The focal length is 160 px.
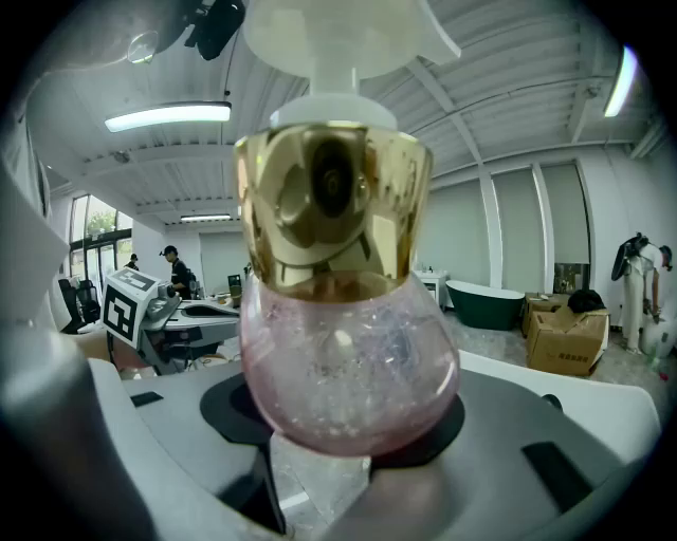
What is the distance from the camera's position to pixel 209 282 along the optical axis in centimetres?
412.3

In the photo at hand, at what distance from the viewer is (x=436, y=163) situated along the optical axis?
2309mm

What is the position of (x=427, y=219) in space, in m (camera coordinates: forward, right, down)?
(2.983, 1.856, -1.072)

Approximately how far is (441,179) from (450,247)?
1.364 metres

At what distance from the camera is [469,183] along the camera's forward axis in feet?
7.251

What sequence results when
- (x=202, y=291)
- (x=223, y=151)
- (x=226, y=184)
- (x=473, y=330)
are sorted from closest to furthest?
(x=223, y=151) < (x=473, y=330) < (x=226, y=184) < (x=202, y=291)

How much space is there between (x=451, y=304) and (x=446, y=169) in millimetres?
2550

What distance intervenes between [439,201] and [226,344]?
15.074 feet

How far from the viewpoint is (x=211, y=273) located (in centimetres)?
412.6

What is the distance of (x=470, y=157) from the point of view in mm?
1866

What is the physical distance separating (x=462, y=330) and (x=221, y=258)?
238.52 inches

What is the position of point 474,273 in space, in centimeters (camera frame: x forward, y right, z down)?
(238.7, 246.6, 4.4)

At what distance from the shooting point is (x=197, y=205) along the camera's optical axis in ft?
8.373

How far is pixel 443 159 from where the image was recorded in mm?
2138

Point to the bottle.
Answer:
[349,369]

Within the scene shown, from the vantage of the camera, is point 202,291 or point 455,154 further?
point 202,291

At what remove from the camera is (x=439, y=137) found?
1.617 metres
